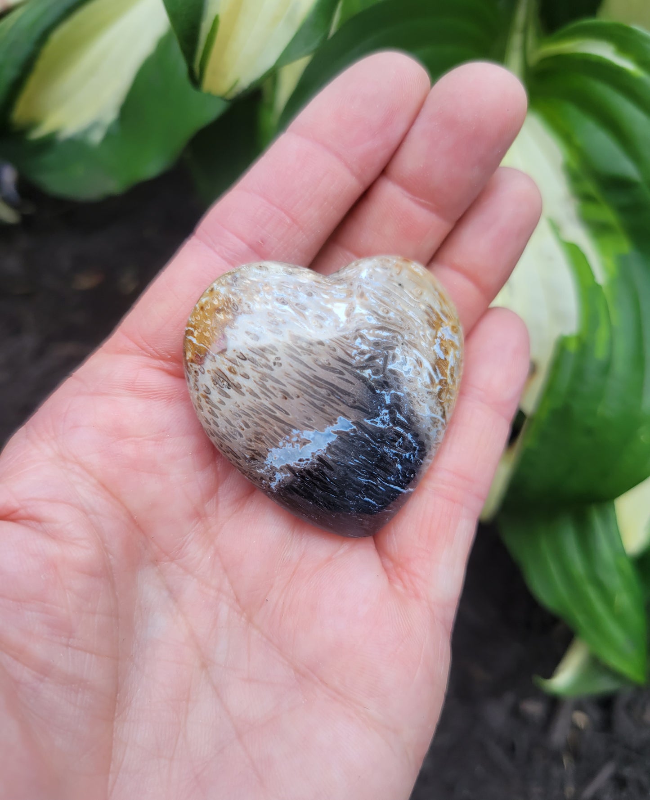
Jaw opening for the polished stone at pixel 328,383 (inches)?
2.1 in
